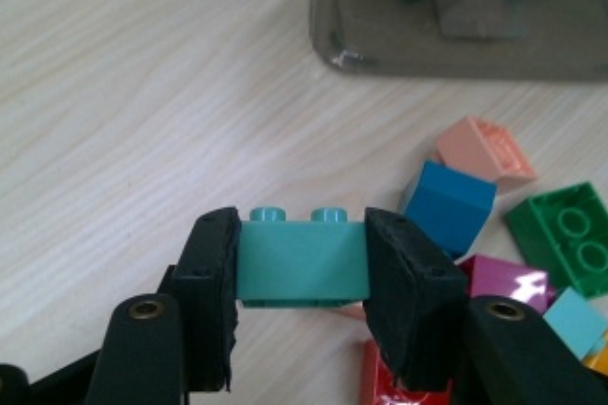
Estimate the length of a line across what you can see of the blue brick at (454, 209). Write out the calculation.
Physical size ≈ 3.5 cm
Opposite edges: (411, 182), (483, 227)
Size in pixels = √((483 - 411)² + (227 - 182)²) = 85 px
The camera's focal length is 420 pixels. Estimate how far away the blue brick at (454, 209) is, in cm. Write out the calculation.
Distance = focal length × physical size / size in pixels = 420 × 3.5 / 85 = 17.3 cm
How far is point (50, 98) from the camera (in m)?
0.226
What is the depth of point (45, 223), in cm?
20.1
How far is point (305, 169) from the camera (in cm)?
21.3
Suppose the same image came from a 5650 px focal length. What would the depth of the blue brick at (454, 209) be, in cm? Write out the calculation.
Distance = focal length × physical size / size in pixels = 5650 × 3.5 / 85 = 232.6 cm
